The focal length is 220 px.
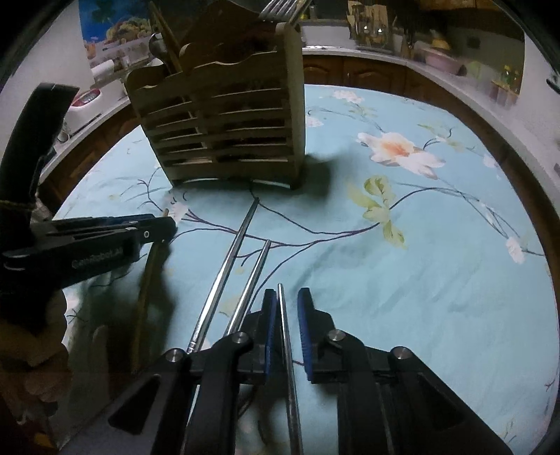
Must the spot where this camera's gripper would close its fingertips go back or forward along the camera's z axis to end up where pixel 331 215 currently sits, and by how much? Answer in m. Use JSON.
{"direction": "forward", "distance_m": 0.032}

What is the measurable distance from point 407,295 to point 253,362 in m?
0.102

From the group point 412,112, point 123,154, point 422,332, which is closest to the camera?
point 422,332

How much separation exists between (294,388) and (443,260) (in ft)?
0.435

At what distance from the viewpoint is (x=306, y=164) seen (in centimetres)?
20.3

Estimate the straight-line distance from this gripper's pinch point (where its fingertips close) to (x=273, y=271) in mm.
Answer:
21

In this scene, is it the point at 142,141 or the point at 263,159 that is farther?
the point at 142,141

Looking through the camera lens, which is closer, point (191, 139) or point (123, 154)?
point (191, 139)

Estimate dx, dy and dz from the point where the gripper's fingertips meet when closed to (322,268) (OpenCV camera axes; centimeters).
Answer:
(2.3, -1.8, 0.7)

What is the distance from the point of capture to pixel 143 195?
0.693 feet

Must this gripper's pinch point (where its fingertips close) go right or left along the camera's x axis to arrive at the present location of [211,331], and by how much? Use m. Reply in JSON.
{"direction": "left", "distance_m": 0.045}

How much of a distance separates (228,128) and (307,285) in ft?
0.430

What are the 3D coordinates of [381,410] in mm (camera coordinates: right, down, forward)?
(27, 48, 42)

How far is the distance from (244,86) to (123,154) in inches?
13.81

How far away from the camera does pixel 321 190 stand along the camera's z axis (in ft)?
0.587

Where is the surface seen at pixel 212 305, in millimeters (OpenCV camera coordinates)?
(-45, 41, 129)

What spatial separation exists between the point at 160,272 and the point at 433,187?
25.5 cm

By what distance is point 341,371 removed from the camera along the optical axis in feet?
0.212

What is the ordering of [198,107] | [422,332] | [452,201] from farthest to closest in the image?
1. [452,201]
2. [198,107]
3. [422,332]

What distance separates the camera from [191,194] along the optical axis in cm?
19.7

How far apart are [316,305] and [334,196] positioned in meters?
0.093

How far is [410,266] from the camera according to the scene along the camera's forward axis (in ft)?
0.423

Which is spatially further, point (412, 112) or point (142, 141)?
point (142, 141)

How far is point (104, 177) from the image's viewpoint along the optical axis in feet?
0.899

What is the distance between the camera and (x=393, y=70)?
79.4 centimetres

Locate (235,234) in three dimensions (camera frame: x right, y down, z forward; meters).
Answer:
(-0.036, -0.004, 0.161)

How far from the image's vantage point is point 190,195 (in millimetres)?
195
